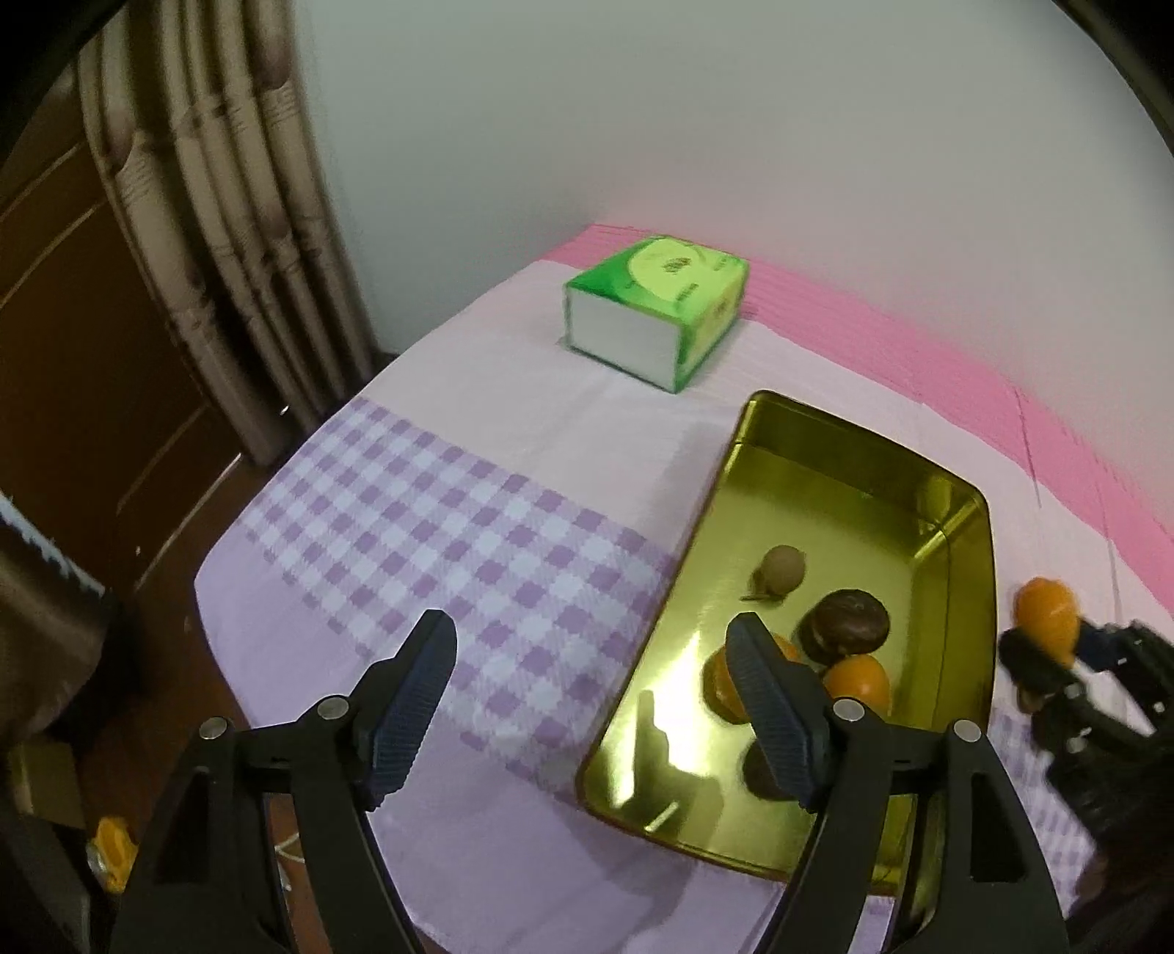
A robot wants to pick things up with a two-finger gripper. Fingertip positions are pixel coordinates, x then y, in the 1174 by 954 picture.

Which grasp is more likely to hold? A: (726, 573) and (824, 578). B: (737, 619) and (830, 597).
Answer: A

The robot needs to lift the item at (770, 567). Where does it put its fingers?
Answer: [[738, 566], [814, 583]]

